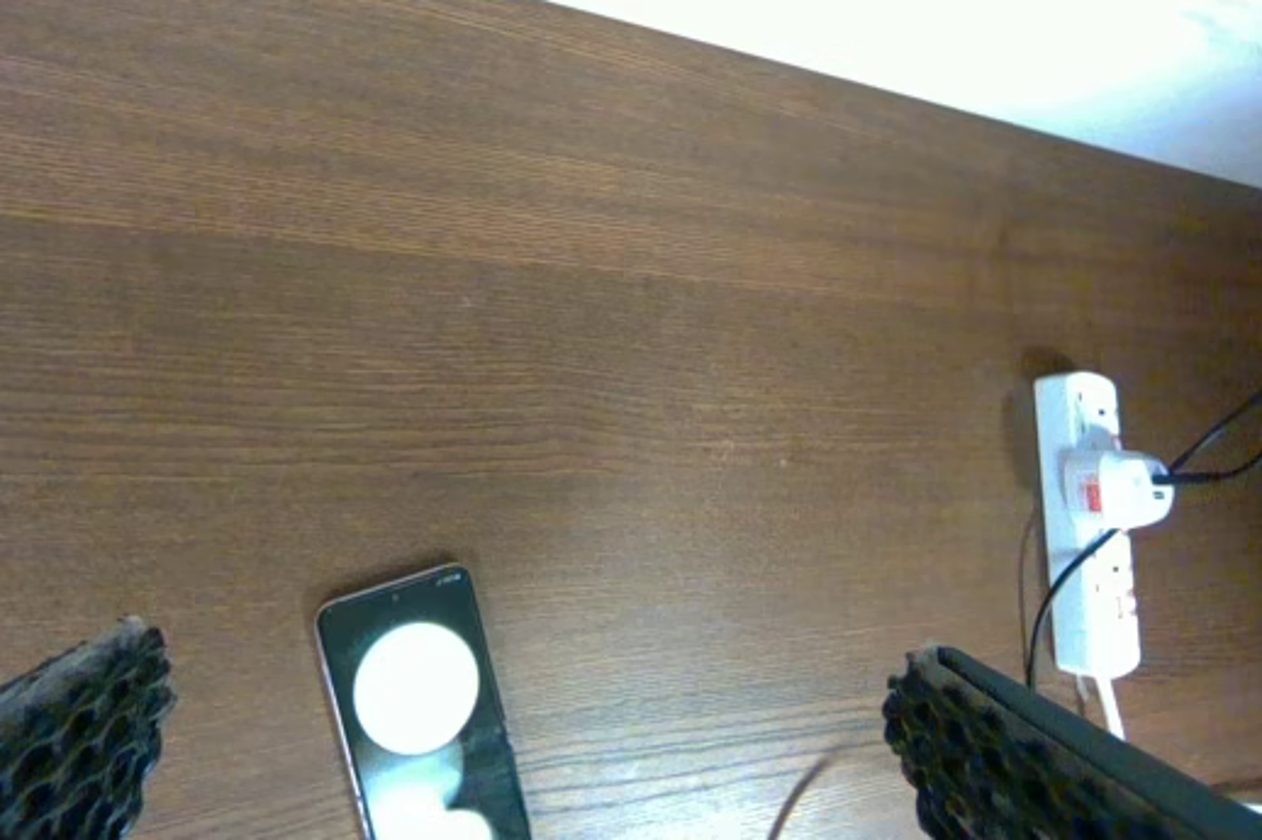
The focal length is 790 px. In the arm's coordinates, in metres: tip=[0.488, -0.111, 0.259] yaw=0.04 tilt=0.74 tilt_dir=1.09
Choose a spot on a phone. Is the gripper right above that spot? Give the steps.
Phone: at (403, 641)
Spot straight below the gripper: (280, 575)
Offset right in the picture ≈ 0.053 m
Offset up in the picture ≈ -0.029 m
Picture right, in the arm's axes = (cos(yaw), sin(yaw)) = (cos(0.04), sin(0.04)) = (0.999, 0.040)
Picture up, in the arm's axes = (-sin(yaw), cos(yaw)) = (-0.040, 0.999)
Move = offset right × picture right + offset up × picture up = 0.053 × (0.999, 0.040) + (-0.029) × (-0.040, 0.999) = (0.054, -0.027) m
Target = tip + move = (0.488, -0.111) + (0.054, -0.027) = (0.542, -0.138) m
Distance to move = √(0.054² + (-0.027)²) = 0.060 m
Lined up (within 0.02 m)? 0.060 ≥ 0.02, so no
